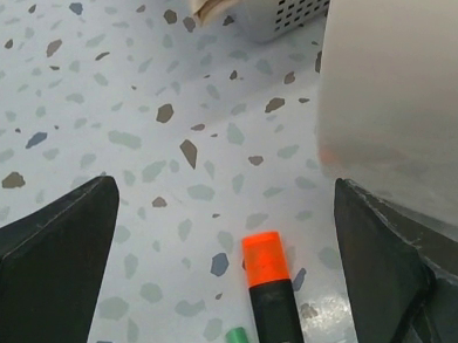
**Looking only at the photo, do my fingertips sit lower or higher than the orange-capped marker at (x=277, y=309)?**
higher

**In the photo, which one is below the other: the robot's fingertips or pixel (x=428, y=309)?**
pixel (x=428, y=309)

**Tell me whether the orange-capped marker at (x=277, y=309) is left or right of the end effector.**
right

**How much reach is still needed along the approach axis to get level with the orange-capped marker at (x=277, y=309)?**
14 millimeters

